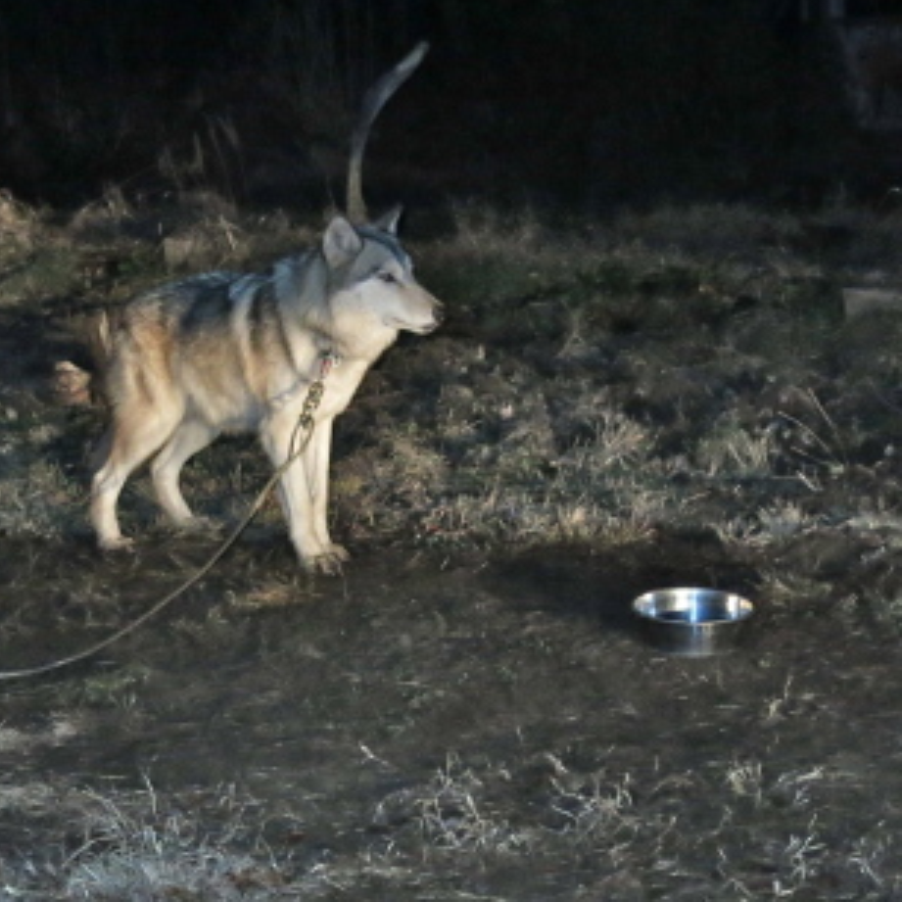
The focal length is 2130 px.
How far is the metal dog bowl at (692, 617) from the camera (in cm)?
682.8
